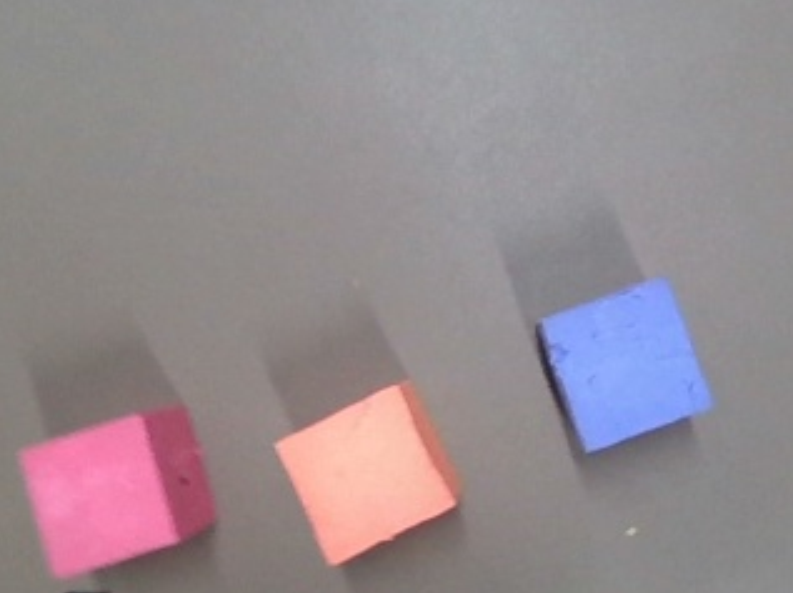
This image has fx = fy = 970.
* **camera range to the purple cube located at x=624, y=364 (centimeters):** 43
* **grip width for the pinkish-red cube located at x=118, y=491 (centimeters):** 8
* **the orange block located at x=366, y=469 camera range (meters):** 0.43
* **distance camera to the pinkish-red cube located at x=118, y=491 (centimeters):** 43
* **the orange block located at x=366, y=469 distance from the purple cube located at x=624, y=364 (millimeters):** 122
